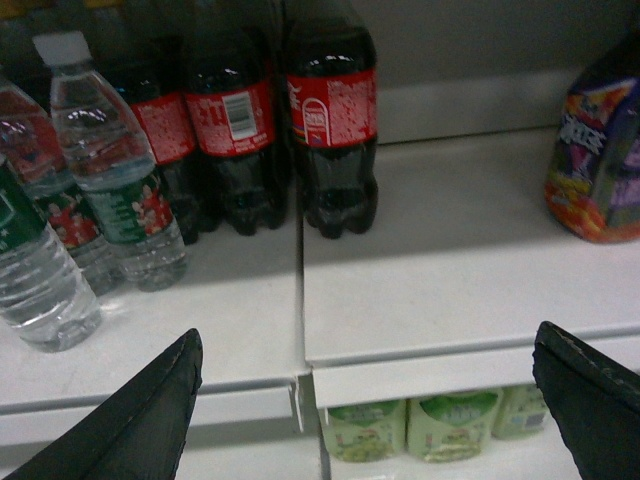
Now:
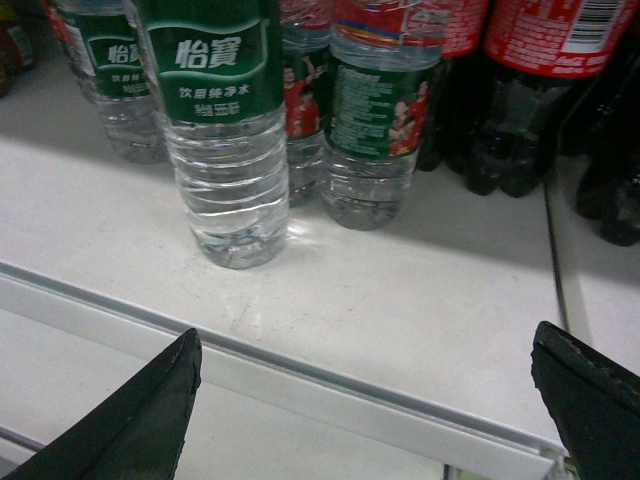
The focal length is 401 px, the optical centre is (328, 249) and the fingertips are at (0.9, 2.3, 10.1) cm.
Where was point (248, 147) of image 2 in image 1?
[23, 267]
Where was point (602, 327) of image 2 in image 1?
[314, 295]
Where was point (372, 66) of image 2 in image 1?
[102, 188]
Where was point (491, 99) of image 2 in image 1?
[221, 175]
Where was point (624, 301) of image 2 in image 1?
[330, 274]
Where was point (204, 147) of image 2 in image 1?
out of view
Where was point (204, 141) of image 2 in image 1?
out of view
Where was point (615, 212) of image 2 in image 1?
[322, 220]
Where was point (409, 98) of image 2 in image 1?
[139, 198]
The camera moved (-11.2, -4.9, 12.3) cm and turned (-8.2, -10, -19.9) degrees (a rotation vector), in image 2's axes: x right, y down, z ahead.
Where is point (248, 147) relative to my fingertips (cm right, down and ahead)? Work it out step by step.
Same point in image 1: (23, 267)
Lens distortion: small
Without the rotation = (23, 267) rotated by (8.2, 10, 19.9) degrees = (136, 127)
Disparity in x = 136 - 248 = -112 px
Pixels from centre = 136 - 328 = -192 px
Depth = (focal length · move right - pixels from centre · move ahead) / disparity = (401 · (-11.2) - (-192) · 12.3) / (-112) = (-4491.2 - (-2361.6)) / (-112) = -2129.6 / (-112) = 19.0 cm
Right of the camera = (x - centre x) · depth / focal length = (248 - 328) · 19.0 / 401 = -3.8 cm
Down from the camera = (y - centre y) · depth / focal length = (147 - 249) · 19.0 / 401 = -4.8 cm
From the fingertips = (right, down, depth) - fingertips = (-3.8, -4.8, 19.0) - (0.9, 2.3, 10.1) = (-4.7, -7.1, 8.9) cm
Between the fingers? no
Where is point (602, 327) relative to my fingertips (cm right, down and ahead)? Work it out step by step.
Same point in image 1: (314, 295)
Lens distortion: small
Without the rotation = (314, 295) rotated by (8.2, 10, 19.9) degrees = (378, 243)
Disparity in x = 378 - 602 = -224 px
Pixels from centre = 378 - 328 = 50 px
Depth = (focal length · move right - pixels from centre · move ahead) / disparity = (401 · (-11.2) - 50 · 12.3) / (-224) = (-4491.2 - 615) / (-224) = -5106.2 / (-224) = 22.8 cm
Right of the camera = (x - centre x) · depth / focal length = (602 - 328) · 22.8 / 401 = 15.6 cm
Down from the camera = (y - centre y) · depth / focal length = (327 - 249) · 22.8 / 401 = 4.4 cm
From the fingertips = (right, down, depth) - fingertips = (15.6, 4.4, 22.8) - (0.9, 2.3, 10.1) = (14.7, 2.1, 12.7) cm
Between the fingers? no
